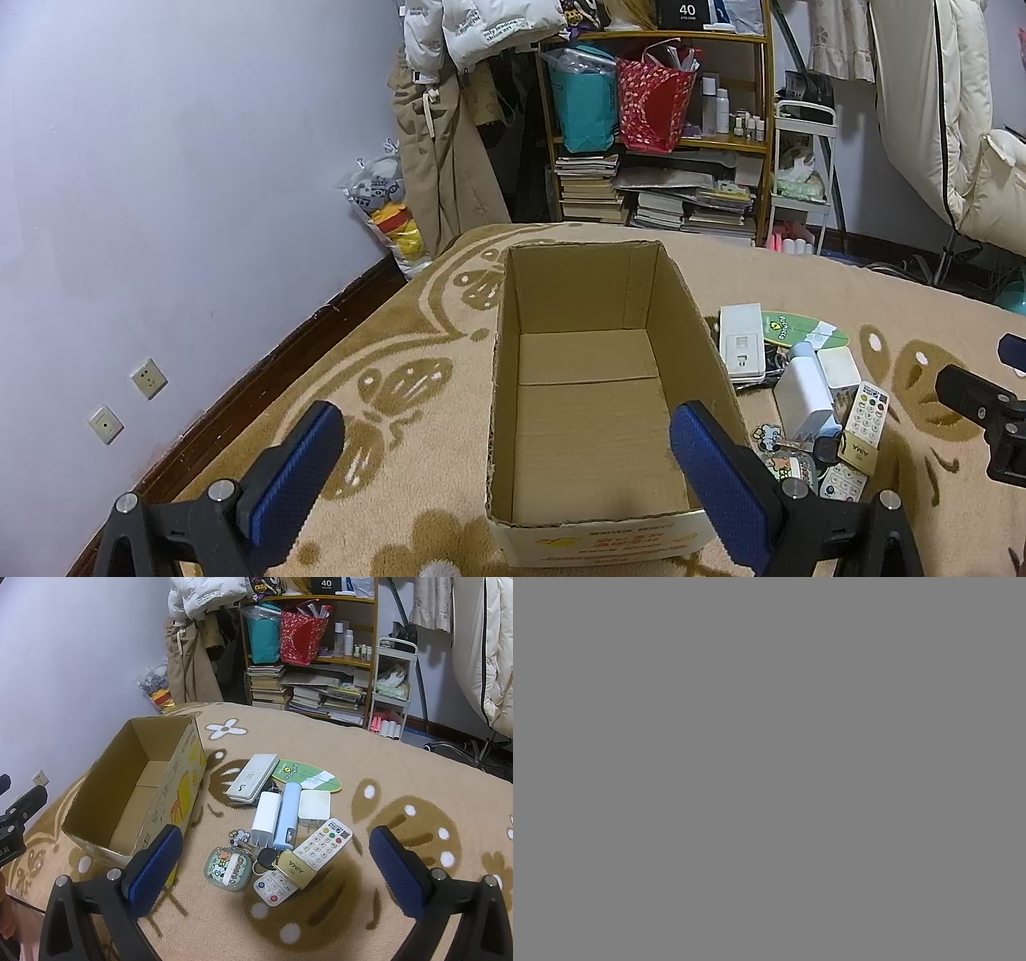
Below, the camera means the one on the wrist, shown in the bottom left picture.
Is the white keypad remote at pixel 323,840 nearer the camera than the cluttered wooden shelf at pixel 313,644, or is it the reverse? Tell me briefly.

The white keypad remote, by the look of it.

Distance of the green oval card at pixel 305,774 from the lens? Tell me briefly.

Roughly 37.4 cm from the viewpoint.

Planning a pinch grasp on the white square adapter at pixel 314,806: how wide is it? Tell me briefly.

It's about 4.5 cm across.

